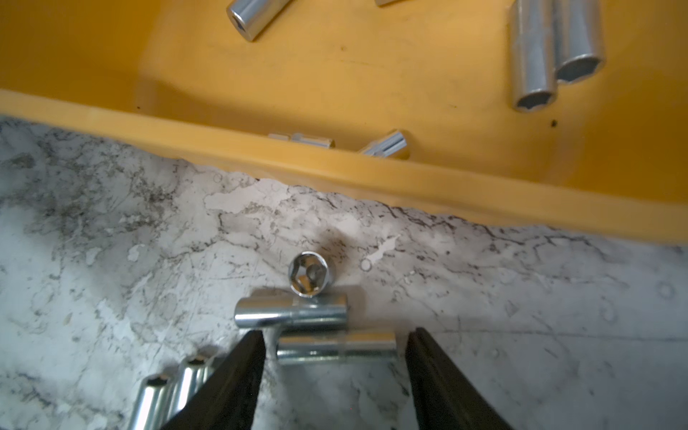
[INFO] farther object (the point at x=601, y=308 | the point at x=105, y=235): point at x=105, y=235
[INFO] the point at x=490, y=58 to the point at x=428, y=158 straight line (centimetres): 5
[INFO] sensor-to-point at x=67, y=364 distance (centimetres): 12
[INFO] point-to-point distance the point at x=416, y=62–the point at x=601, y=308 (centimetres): 12
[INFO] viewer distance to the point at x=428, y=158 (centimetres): 11
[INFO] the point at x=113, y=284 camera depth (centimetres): 12
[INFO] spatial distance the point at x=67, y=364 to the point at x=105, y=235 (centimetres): 6
